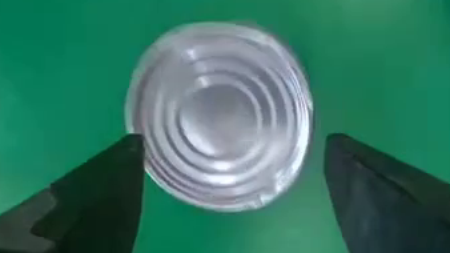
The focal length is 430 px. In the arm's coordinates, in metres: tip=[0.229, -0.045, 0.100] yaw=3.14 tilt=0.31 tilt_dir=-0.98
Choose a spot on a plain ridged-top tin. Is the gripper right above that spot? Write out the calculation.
Plain ridged-top tin: at (220, 115)
Where the gripper would land: (253, 104)
Error right in the image ≈ -0.014 m
Error up in the image ≈ -0.005 m
Image right, in the arm's axes = (cos(yaw), sin(yaw)) = (cos(3.14), sin(3.14)) = (-1.000, 0.002)
Image up, in the arm's axes = (-sin(yaw), cos(yaw)) = (-0.002, -1.000)
Move = error right * image right + error up * image up = -0.014 * (-1.000, 0.002) + (-0.005) * (-0.002, -1.000) = (0.014, 0.005) m
Goal = tip + move = (0.229, -0.045) + (0.014, 0.005) = (0.243, -0.040) m
Length of the move = sqrt(0.014^2 + 0.005^2) = 0.015 m
Lined up (within 0.02 m)? 0.015 < 0.02, so yes
